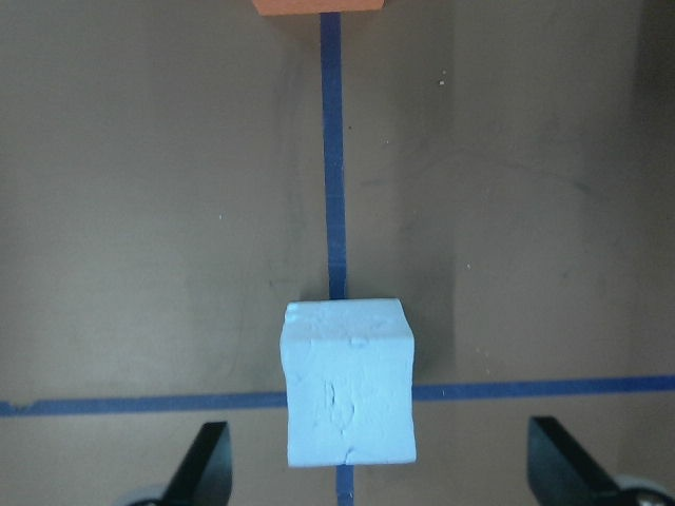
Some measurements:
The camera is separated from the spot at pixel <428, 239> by 26.0 centimetres.
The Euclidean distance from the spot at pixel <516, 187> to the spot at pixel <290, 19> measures 14.1 centimetres.
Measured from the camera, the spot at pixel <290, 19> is 23.7 centimetres away.
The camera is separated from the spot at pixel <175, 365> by 27.2 centimetres.
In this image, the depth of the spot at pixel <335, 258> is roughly 26.1 centimetres.
